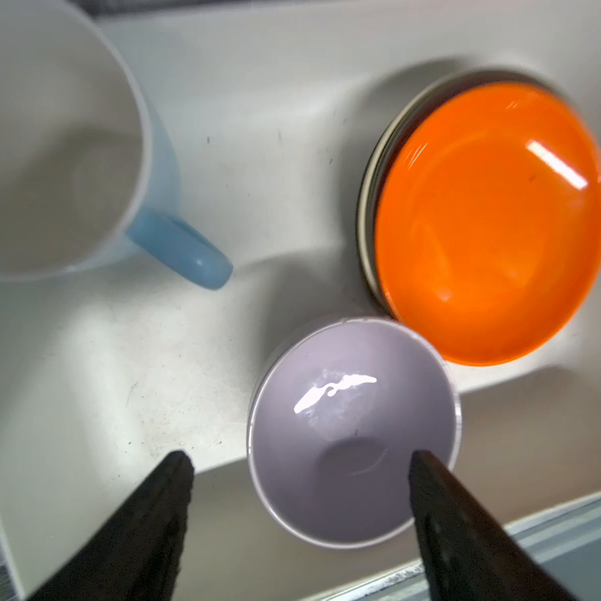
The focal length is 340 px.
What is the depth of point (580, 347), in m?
0.254
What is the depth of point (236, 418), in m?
0.227
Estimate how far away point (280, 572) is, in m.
0.177
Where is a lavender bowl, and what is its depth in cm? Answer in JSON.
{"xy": [354, 399], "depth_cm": 22.0}
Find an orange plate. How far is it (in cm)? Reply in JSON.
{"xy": [495, 199], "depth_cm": 20.6}
